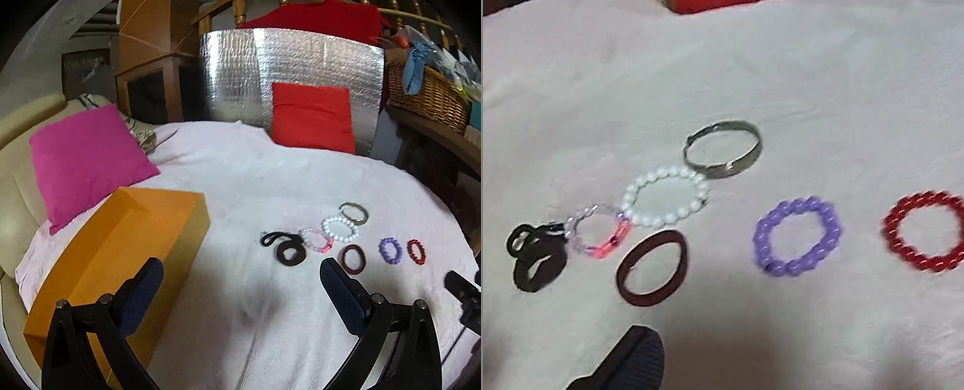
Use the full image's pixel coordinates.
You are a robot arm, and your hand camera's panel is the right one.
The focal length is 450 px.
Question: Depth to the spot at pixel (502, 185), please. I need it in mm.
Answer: Around 426 mm.

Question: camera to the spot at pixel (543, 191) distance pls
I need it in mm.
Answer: Somewhere near 394 mm.

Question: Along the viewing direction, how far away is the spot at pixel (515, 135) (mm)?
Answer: Approximately 506 mm.

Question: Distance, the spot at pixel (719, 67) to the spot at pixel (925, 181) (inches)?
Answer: approx 10.9 in

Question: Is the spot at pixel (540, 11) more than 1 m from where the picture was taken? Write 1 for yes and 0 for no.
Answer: 0

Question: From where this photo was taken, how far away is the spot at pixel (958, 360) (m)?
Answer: Looks like 0.197 m.

